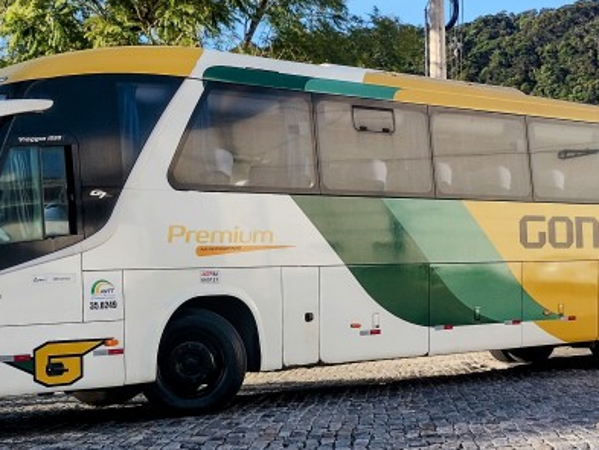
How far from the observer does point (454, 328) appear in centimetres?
1293

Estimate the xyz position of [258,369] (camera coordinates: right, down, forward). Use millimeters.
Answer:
(-422, 1487, 11011)

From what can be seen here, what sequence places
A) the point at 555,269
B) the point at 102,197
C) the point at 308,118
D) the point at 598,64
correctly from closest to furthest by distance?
the point at 102,197
the point at 308,118
the point at 555,269
the point at 598,64

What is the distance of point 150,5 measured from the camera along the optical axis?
16738 millimetres

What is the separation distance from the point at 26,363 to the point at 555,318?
25.0 ft

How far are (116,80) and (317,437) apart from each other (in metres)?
3.88

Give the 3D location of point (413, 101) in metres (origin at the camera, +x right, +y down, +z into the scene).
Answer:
(1.38, -1.48, 12.93)

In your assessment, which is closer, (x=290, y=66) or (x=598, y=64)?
(x=290, y=66)

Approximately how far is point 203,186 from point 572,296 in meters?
6.30

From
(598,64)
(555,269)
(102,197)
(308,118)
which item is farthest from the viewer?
(598,64)

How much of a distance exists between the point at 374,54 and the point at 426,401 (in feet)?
51.8

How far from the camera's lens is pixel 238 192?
10.9 meters

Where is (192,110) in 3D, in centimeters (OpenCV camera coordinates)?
(-106, -113, 1063)

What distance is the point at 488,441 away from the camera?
869cm

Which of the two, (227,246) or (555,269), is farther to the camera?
(555,269)

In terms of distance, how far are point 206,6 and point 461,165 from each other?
5545mm

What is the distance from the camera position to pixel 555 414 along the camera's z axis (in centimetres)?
1035

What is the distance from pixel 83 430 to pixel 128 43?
24.9ft

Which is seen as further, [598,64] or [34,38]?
[598,64]

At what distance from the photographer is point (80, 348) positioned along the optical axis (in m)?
9.65

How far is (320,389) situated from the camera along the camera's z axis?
44.6 ft

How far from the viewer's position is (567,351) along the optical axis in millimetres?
20000

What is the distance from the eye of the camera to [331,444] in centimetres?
865
